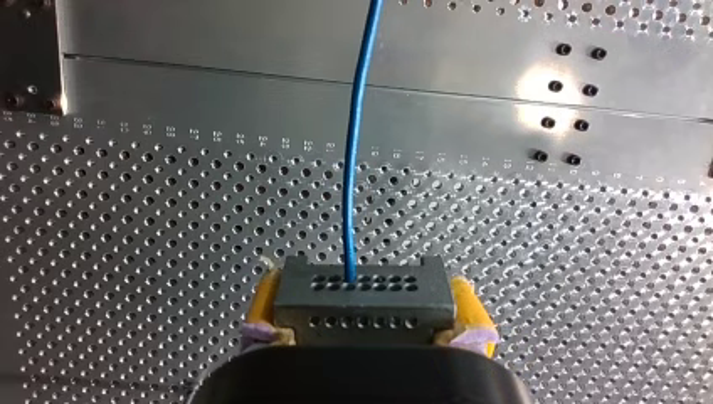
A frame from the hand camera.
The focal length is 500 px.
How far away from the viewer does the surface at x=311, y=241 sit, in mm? 474 millimetres
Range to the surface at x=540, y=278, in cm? 49 centimetres
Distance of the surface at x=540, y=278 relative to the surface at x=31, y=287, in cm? 49 centimetres
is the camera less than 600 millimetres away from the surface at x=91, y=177 yes
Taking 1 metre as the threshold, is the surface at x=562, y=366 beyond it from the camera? no
